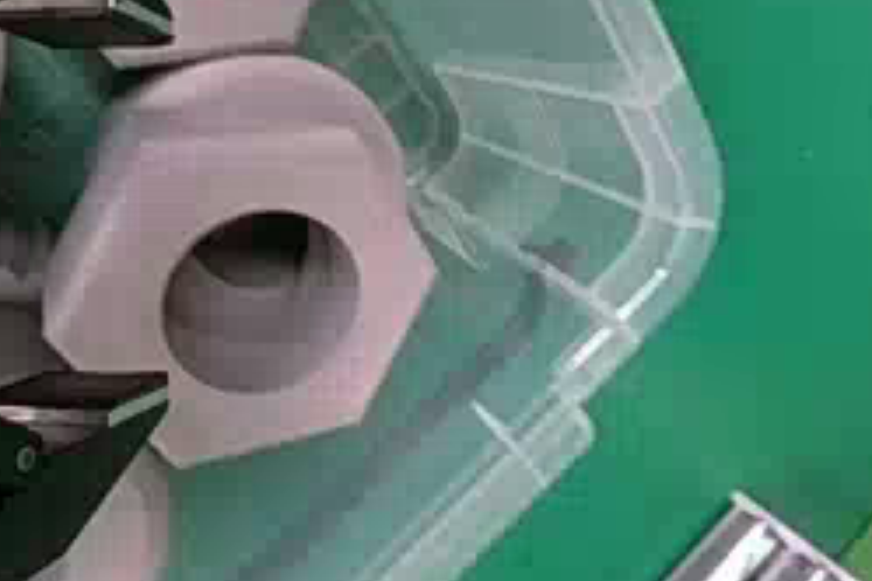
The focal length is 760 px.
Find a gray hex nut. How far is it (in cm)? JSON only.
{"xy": [239, 274], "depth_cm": 23.8}
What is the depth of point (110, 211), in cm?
17.2
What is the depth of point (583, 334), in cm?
21.0
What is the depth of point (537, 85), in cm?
23.0
